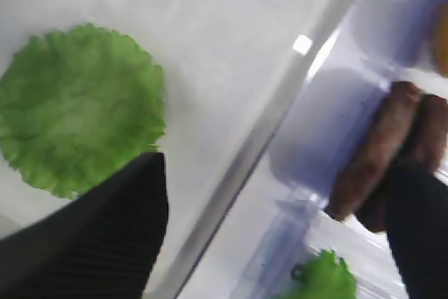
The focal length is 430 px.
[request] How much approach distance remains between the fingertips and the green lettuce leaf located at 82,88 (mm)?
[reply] 157
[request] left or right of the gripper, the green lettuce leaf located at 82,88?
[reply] left
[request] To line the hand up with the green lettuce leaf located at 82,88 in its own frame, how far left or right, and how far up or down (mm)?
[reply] 129 to the left, then 35 down
